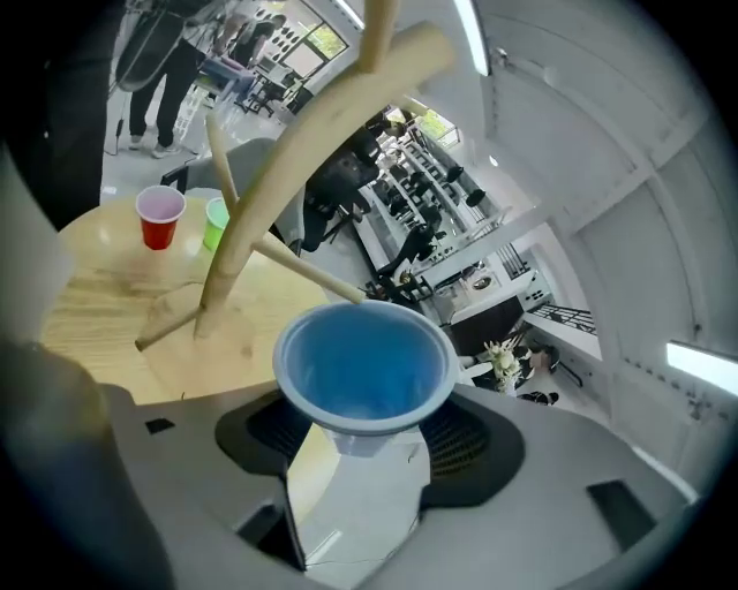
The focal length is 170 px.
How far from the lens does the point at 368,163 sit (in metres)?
1.10

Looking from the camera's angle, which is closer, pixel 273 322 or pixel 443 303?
pixel 273 322

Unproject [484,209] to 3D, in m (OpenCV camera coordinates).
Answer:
(1.609, -1.144, 1.982)

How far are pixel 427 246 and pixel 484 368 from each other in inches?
57.93

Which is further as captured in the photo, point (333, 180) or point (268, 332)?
point (333, 180)

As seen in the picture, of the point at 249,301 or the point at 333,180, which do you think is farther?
the point at 333,180

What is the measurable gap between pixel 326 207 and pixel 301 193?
0.71 meters

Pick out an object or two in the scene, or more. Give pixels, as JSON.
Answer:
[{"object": "mug tree", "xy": [248, 220]}]

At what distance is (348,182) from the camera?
118.0 cm

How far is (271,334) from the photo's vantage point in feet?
0.89

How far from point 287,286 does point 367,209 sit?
1791 millimetres

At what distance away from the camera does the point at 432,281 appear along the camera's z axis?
98.83 inches

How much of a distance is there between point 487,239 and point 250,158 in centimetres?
266.0

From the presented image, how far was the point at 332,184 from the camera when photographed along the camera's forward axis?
117.6cm

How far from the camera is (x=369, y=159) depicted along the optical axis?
3.537ft

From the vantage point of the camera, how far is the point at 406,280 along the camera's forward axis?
1.76 m

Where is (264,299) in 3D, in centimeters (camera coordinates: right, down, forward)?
(-18.6, 1.1, 29.3)

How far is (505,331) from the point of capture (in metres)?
5.09
